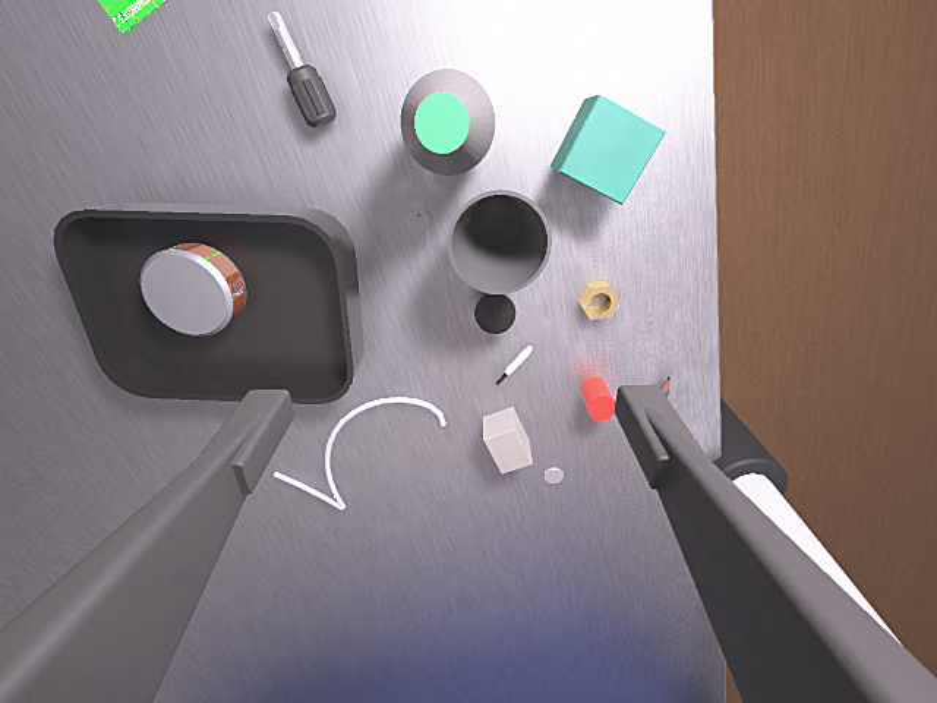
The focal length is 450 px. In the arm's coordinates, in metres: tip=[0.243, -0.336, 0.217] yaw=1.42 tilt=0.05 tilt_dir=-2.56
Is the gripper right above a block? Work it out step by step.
Block: at (606, 148)
Going straight down, the gripper lands at: (475, 212)
Error right in the image ≈ 0.098 m
Error up in the image ≈ 0.052 m
Image right, in the arm's axes = (cos(yaw), sin(yaw)) = (cos(1.42), sin(1.42)) = (0.150, 0.989)
Image up, in the arm's axes = (-sin(yaw), cos(yaw)) = (-0.989, 0.150)
Move = error right * image right + error up * image up = 0.098 * (0.150, 0.989) + 0.052 * (-0.989, 0.150) = (-0.037, 0.105) m
New position = tip + move = (0.243, -0.336) + (-0.037, 0.105) = (0.206, -0.231) m
Length of the move = sqrt((-0.037)^2 + 0.105^2) = 0.111 m
Lined up (within 0.02 m)? 0.111 >= 0.02, so no
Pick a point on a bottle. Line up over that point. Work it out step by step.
Bottle: at (447, 122)
Going straight down, the gripper lands at: (475, 212)
Error right in the image ≈ -0.013 m
Error up in the image ≈ 0.070 m
Image right, in the arm's axes = (cos(yaw), sin(yaw)) = (cos(1.42), sin(1.42)) = (0.150, 0.989)
Image up, in the arm's axes = (-sin(yaw), cos(yaw)) = (-0.989, 0.150)
Move = error right * image right + error up * image up = -0.013 * (0.150, 0.989) + 0.070 * (-0.989, 0.150) = (-0.071, -0.002) m
New position = tip + move = (0.243, -0.336) + (-0.071, -0.002) = (0.172, -0.338) m
Length of the move = sqrt((-0.071)^2 + (-0.002)^2) = 0.071 m
Lined up before moving (within 0.02 m)? 0.071 >= 0.02, so no
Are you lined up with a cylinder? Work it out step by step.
Cylinder: at (598, 399)
Going straight down, the gripper lands at: (475, 212)
Error right in the image ≈ 0.122 m
Error up in the image ≈ -0.176 m
Image right, in the arm's axes = (cos(yaw), sin(yaw)) = (cos(1.42), sin(1.42)) = (0.150, 0.989)
Image up, in the arm's axes = (-sin(yaw), cos(yaw)) = (-0.989, 0.150)
Move = error right * image right + error up * image up = 0.122 * (0.150, 0.989) + (-0.176) * (-0.989, 0.150) = (0.192, 0.094) m
New position = tip + move = (0.243, -0.336) + (0.192, 0.094) = (0.435, -0.242) m
Length of the move = sqrt(0.192^2 + 0.094^2) = 0.214 m
Lined up (within 0.02 m)? 0.214 >= 0.02, so no
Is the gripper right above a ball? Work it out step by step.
Ball: at (495, 314)
Going straight down, the gripper lands at: (475, 212)
Error right in the image ≈ 0.018 m
Error up in the image ≈ -0.085 m
Image right, in the arm's axes = (cos(yaw), sin(yaw)) = (cos(1.42), sin(1.42)) = (0.150, 0.989)
Image up, in the arm's axes = (-sin(yaw), cos(yaw)) = (-0.989, 0.150)
Move = error right * image right + error up * image up = 0.018 * (0.150, 0.989) + (-0.085) * (-0.989, 0.150) = (0.087, 0.005) m
New position = tip + move = (0.243, -0.336) + (0.087, 0.005) = (0.330, -0.331) m
Length of the move = sqrt(0.087^2 + 0.005^2) = 0.087 m
Lined up (within 0.02 m)? 0.087 >= 0.02, so no
